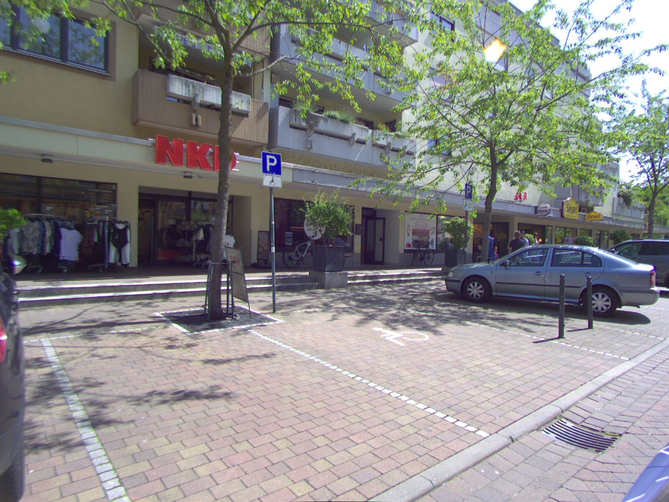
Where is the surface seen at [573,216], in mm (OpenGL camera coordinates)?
(14042, 1983, -24133)

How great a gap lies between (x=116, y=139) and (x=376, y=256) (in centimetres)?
1242

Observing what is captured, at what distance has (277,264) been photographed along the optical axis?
14.4 m

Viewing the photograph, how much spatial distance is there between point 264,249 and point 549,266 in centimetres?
834

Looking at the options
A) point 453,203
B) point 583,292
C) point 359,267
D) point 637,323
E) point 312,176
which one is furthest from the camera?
point 453,203

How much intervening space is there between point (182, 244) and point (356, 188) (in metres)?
5.88

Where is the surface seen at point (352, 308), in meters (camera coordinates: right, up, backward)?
(0.37, -1.12, -8.44)

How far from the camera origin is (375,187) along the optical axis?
46.8ft

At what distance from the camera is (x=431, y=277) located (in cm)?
1430

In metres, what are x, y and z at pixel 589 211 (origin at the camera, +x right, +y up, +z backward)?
(18.26, 2.71, -29.45)

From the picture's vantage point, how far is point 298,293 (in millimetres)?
10267

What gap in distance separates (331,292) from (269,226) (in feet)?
15.8

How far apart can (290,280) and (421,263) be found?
950cm

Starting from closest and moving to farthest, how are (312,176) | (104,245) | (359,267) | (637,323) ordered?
1. (637,323)
2. (104,245)
3. (312,176)
4. (359,267)

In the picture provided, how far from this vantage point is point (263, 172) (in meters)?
7.88

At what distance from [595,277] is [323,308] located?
18.7 ft

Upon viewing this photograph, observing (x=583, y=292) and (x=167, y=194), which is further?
(x=167, y=194)

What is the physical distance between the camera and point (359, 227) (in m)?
16.6

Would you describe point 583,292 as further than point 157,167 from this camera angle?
No

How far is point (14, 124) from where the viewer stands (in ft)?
26.7

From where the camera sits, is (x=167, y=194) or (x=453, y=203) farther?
(x=453, y=203)

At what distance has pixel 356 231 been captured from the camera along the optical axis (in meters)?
16.5

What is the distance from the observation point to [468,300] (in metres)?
9.87
